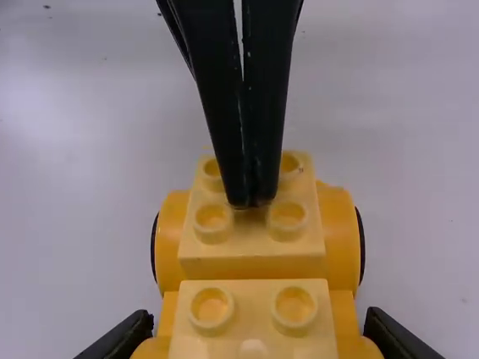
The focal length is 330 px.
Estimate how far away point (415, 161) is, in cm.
15.0
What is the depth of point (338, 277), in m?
0.087
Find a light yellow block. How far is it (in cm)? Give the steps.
Location: (254, 342)
Edges: (171, 342), (335, 342)
Span in the image = 335 - 171 = 164 px
Real span ≈ 3.1 cm
Depth = focal length × real span / span in the image = 330 × 3.1 / 164 = 6.2 cm
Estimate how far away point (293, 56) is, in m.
0.214
